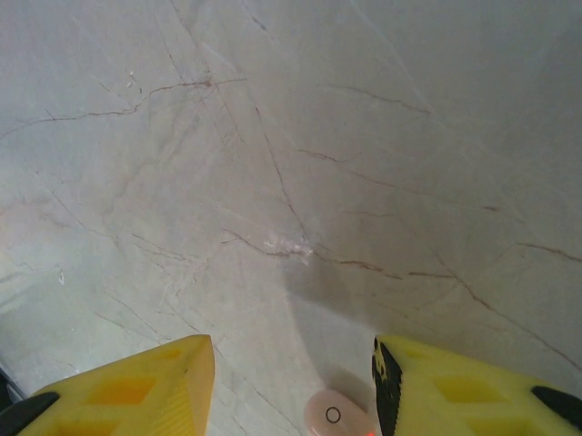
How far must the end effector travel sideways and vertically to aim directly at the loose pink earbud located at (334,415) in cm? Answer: right by 1.3 centimeters and down by 2.8 centimeters
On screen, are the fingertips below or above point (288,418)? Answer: above
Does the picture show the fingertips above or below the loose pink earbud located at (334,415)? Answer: above
